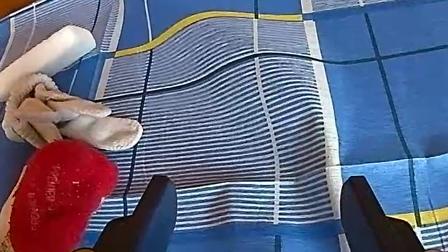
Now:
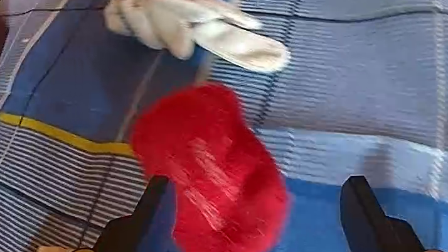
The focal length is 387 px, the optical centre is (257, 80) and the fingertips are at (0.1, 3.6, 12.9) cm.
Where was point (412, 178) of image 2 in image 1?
[253, 212]
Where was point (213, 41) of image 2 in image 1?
[84, 133]
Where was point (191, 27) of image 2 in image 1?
[61, 126]
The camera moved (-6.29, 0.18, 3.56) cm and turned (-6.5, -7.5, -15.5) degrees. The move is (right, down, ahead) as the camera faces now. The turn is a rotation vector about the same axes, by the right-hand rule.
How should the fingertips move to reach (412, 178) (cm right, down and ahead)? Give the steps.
Match in image 1: (253, 212)
Lens distortion: too large to triangulate
Depth ≈ 16.2 cm
Right of the camera ≈ 7.1 cm
Down from the camera ≈ 4.4 cm
Offset = (right, down, depth) - fingertips = (7.1, 4.4, 16.2) - (0.1, 3.6, 12.9) = (7.0, 0.8, 3.3) cm
Would the fingertips close on that exact spot? no
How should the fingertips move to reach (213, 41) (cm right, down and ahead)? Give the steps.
Match in image 1: (84, 133)
Lens distortion: too large to triangulate
Depth ≈ 22.0 cm
Right of the camera = (x - centre x) * depth / focal length = (213 - 257) * 22.0 / 387 = -2.5 cm
Down from the camera = (y - centre y) * depth / focal length = (41 - 80) * 22.0 / 387 = -2.2 cm
Offset = (right, down, depth) - fingertips = (-2.5, -2.2, 22.0) - (0.1, 3.6, 12.9) = (-2.6, -5.8, 9.1) cm
Would the fingertips close on that exact spot? no
